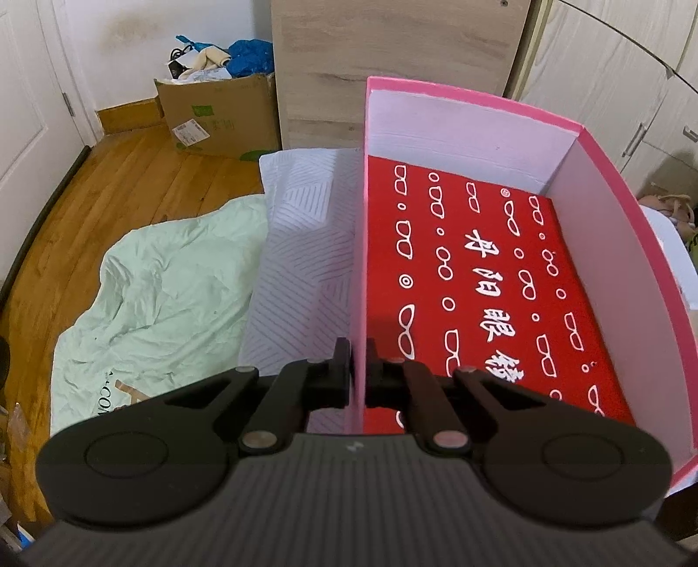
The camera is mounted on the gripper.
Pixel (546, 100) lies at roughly 0.51 metres from the camera.
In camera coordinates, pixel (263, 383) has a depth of 0.09 metres.
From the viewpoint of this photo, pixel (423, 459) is 0.05 metres away.
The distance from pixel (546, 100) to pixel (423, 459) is 0.70 metres.
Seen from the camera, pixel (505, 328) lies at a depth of 0.21 metres.
